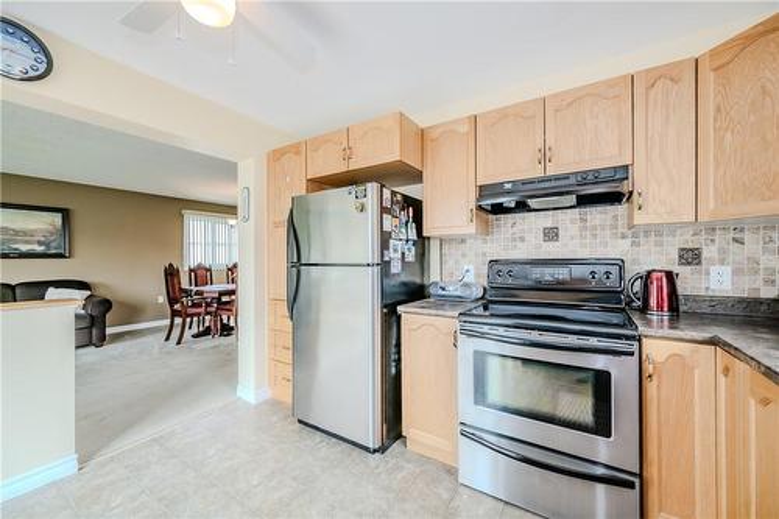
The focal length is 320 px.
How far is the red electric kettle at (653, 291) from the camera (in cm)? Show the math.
Edge pixels: (627, 291), (678, 291)
Actual size ~ 26.1 cm
Apparent size = 678 - 627 = 51 px
Distance from the camera = focal length * actual size / apparent size = 320 * 26.1 / 51 = 163.8 cm
